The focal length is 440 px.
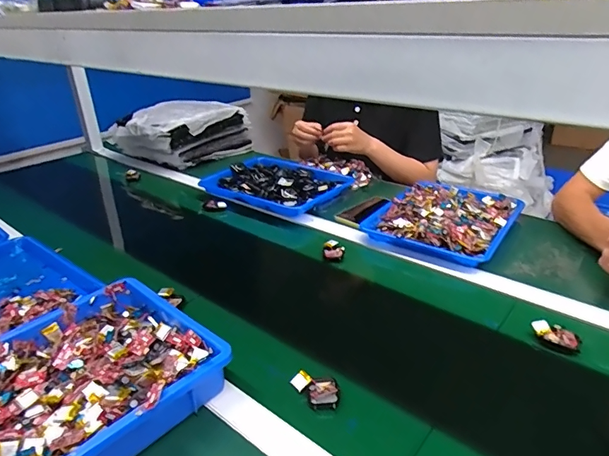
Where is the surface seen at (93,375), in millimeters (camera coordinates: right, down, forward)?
(-234, 164, 488)

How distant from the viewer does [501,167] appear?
147.8 centimetres

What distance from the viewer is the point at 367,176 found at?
1.086 m

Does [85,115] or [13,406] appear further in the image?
[85,115]

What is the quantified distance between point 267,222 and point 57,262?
410 mm

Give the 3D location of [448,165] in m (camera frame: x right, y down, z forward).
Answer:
(0.526, -0.229, 1.607)

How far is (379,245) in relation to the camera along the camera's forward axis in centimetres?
82.4

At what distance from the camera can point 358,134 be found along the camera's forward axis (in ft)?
3.530

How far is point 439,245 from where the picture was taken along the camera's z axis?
0.767m

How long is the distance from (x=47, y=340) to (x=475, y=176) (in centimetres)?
135.7

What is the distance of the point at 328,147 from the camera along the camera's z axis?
110.1 centimetres

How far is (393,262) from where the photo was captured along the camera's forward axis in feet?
2.634

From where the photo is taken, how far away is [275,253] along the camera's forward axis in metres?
1.901

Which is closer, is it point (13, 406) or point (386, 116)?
point (13, 406)

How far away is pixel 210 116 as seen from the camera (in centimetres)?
122.8

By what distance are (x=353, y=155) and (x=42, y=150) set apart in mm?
1500

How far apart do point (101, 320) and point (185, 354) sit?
14.8 cm

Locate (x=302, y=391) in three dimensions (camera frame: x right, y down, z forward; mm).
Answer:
(-2, 194, 522)

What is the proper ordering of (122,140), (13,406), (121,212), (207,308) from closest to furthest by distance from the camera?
(13,406) < (207,308) < (122,140) < (121,212)

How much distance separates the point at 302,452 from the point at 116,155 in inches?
47.21

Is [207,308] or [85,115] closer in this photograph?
[207,308]

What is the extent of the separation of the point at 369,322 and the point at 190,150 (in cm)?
72.3

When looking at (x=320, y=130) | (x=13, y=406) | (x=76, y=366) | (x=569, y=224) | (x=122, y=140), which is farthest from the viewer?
(x=122, y=140)
